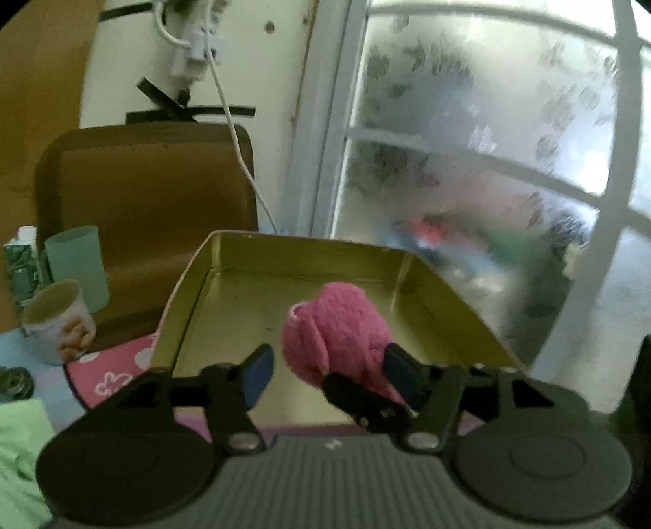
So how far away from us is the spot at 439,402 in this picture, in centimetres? 7.3 centimetres.
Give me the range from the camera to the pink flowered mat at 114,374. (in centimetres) 21.9 centimetres.
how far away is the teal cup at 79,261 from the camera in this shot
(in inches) 10.6 inches.
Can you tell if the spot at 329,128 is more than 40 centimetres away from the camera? Yes.
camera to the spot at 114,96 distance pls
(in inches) 10.9 inches.
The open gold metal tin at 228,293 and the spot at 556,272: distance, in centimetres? 47.4 centimetres.
